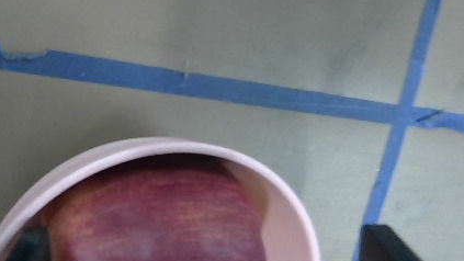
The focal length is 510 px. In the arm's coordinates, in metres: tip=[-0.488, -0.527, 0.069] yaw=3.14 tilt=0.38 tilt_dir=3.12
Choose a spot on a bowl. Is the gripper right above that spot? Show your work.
Bowl: at (290, 239)
Spot straight below the gripper: (202, 241)
Error right in the picture ≈ 0.046 m
Error up in the picture ≈ -0.016 m
Picture right, in the arm's axes = (cos(yaw), sin(yaw)) = (cos(3.14), sin(3.14)) = (-1.000, 0.002)
Picture up, in the arm's axes = (-sin(yaw), cos(yaw)) = (-0.002, -1.000)
Move = error right × picture right + error up × picture up = 0.046 × (-1.000, 0.002) + (-0.016) × (-0.002, -1.000) = (-0.046, 0.016) m
Goal = tip + move = (-0.488, -0.527) + (-0.046, 0.016) = (-0.534, -0.511) m
Length of the move = √((-0.046)² + 0.016²) = 0.049 m
Lined up (within 0.02 m)? 0.049 ≥ 0.02, so no
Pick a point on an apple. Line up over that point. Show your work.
Apple: at (158, 248)
Spot straight below the gripper: (202, 241)
Error right in the picture ≈ -0.016 m
Error up in the picture ≈ 0.004 m
Picture right, in the arm's axes = (cos(yaw), sin(yaw)) = (cos(3.14), sin(3.14)) = (-1.000, 0.002)
Picture up, in the arm's axes = (-sin(yaw), cos(yaw)) = (-0.002, -1.000)
Move = error right × picture right + error up × picture up = -0.016 × (-1.000, 0.002) + 0.004 × (-0.002, -1.000) = (0.016, -0.004) m
Goal = tip + move = (-0.488, -0.527) + (0.016, -0.004) = (-0.472, -0.531) m
Length of the move = √(0.016² + (-0.004)²) = 0.016 m
Already lined up (within 0.02 m)? 0.016 < 0.02, so yes
